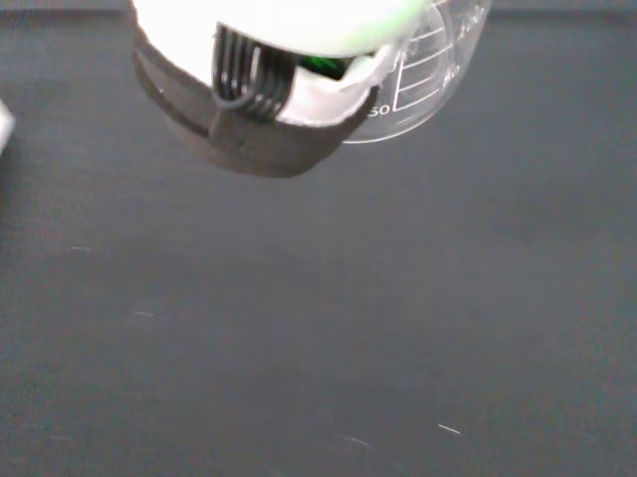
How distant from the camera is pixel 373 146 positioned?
372mm

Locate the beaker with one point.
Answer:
[427, 79]
